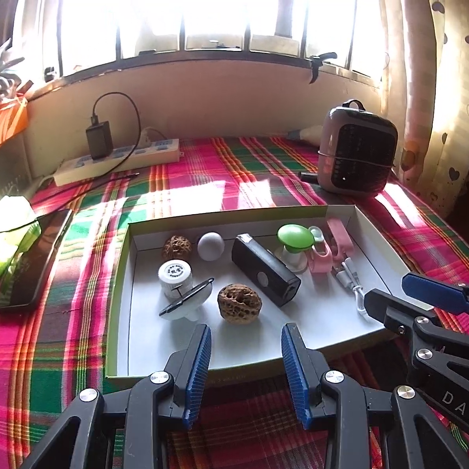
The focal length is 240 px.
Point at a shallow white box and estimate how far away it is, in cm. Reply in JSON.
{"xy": [141, 341], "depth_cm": 16.4}
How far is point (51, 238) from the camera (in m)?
0.224
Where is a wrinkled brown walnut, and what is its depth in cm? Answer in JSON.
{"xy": [240, 304], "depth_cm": 16.5}
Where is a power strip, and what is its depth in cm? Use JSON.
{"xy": [161, 152], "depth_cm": 37.4}
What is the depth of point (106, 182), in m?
0.343
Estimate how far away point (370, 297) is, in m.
0.138
